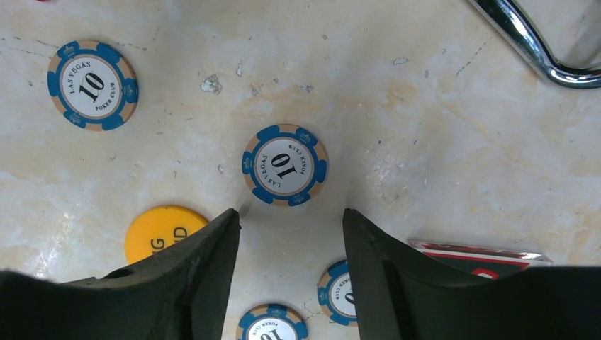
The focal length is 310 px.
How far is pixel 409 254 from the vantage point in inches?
3.49

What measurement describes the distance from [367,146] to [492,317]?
4.20 inches

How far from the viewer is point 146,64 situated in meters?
0.14

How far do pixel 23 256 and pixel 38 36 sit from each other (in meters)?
0.11

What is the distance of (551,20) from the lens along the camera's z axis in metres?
0.13

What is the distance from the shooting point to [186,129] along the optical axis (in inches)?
5.65

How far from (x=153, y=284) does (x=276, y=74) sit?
4.04 inches

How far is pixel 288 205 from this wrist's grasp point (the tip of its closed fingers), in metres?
0.005

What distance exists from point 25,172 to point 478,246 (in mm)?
230

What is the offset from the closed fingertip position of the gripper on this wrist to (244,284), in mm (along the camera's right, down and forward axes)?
(-26, 39, 14)

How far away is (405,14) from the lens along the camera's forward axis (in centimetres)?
13.0

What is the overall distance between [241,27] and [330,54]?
1.60 inches

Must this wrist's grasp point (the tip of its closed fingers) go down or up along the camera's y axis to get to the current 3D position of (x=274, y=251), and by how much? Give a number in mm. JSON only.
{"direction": "down", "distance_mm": 21}

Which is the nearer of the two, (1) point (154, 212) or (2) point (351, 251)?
(2) point (351, 251)

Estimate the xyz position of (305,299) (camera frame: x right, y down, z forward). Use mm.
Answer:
(3, 69, 164)

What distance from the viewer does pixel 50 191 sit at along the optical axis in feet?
0.50

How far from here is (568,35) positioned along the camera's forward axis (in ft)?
0.43

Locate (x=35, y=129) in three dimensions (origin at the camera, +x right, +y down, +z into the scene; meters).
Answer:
(-0.127, -0.020, 0.145)

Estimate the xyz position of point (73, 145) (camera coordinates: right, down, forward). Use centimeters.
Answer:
(-11.0, -1.3, 14.6)

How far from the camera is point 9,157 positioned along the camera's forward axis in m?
0.15

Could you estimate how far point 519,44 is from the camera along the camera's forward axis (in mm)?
126

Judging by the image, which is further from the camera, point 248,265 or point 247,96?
point 248,265

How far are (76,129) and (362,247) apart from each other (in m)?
0.14

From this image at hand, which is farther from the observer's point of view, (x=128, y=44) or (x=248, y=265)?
(x=248, y=265)

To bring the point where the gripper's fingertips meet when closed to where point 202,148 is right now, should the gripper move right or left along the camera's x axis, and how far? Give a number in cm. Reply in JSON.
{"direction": "left", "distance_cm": 4.3}
